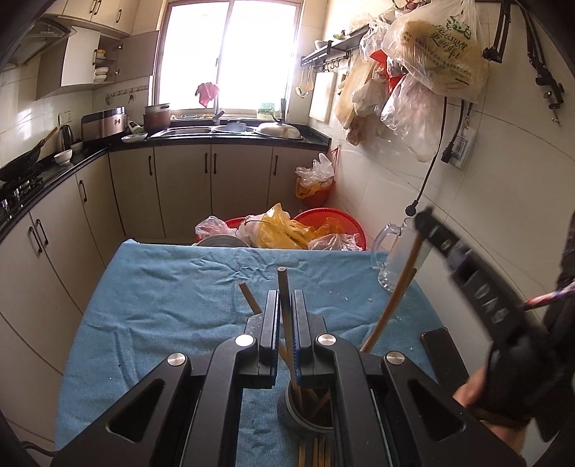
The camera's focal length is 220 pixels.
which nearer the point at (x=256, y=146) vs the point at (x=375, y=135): the point at (x=375, y=135)
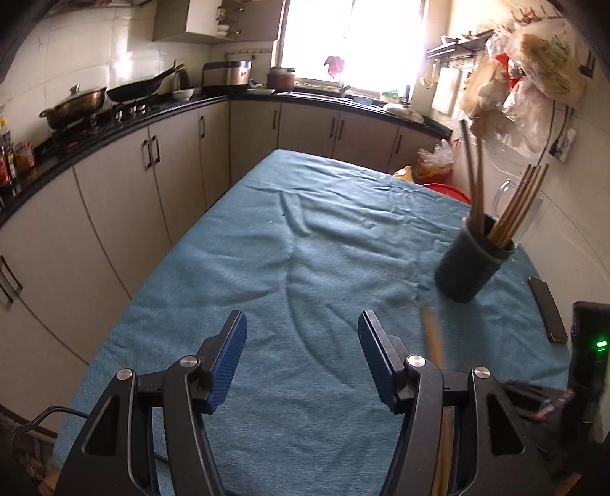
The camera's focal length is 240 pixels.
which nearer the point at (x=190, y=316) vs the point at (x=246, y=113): the point at (x=190, y=316)
